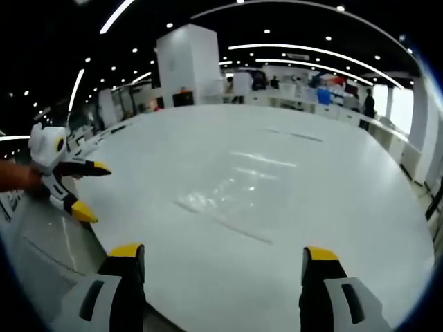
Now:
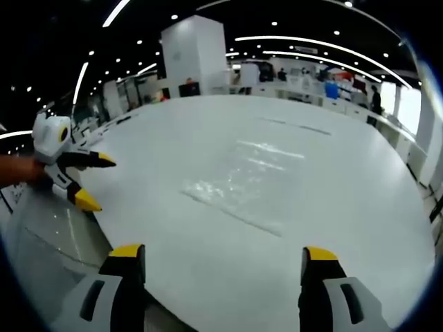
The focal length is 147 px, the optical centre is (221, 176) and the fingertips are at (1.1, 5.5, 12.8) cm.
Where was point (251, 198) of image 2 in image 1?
[244, 207]
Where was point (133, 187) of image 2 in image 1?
[129, 197]
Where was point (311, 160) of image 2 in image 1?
[304, 168]
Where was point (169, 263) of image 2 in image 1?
[165, 271]
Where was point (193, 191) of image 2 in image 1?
[186, 202]
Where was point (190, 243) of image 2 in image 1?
[185, 252]
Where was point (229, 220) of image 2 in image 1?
[222, 230]
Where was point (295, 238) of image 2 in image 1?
[287, 244]
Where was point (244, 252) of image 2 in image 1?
[237, 259]
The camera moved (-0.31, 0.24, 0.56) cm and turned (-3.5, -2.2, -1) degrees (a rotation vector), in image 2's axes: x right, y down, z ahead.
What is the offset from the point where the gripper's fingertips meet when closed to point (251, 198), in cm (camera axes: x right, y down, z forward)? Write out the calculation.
Same point in image 1: (244, 207)
Lens distortion: small
With the camera's turn undone = (244, 207) rotated by (3.5, 2.2, 1) degrees = (249, 198)
Disparity in x = 249 − 251 = -2 px, too small to triangulate
Estimated depth ≈ 21.5 cm
Right of the camera ≈ 4.5 cm
Down from the camera ≈ 3.4 cm
Offset = (right, down, depth) − fingertips = (4.5, 3.4, 21.5) − (1.1, 5.5, 12.8) = (3.4, -2.1, 8.7) cm
Is that point where the fingertips would close? no
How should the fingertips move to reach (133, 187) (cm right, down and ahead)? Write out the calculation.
Same point in image 1: (129, 197)
Lens distortion: too large to triangulate
Estimated depth ≈ 25.5 cm
Right of the camera ≈ -17.5 cm
Down from the camera ≈ 2.3 cm
Offset = (right, down, depth) − fingertips = (-17.5, 2.3, 25.5) − (1.1, 5.5, 12.8) = (-18.6, -3.2, 12.7) cm
Is that point where the fingertips would close? no
